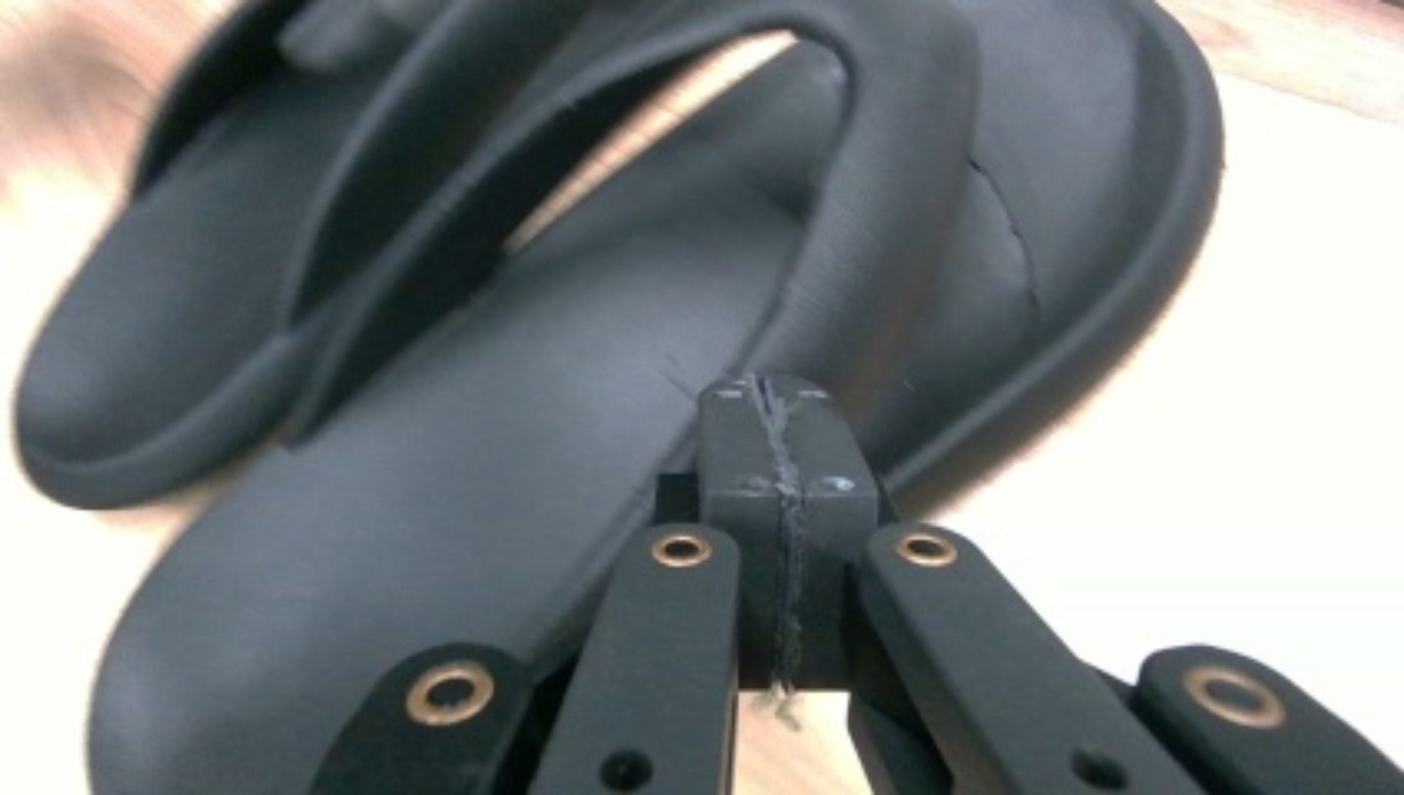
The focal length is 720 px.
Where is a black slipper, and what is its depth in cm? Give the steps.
Position in the image: (425, 531)
Endpoints: (186, 534), (1196, 61)
Size in pixels = √((1196 - 186)² + (534 - 61)²) = 1115 px
Real size ≈ 26.7 cm
Depth = focal length × real size / size in pixels = 720 × 26.7 / 1115 = 17.2 cm
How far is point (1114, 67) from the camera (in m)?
0.17
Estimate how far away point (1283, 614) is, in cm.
13.1
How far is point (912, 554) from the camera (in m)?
0.07
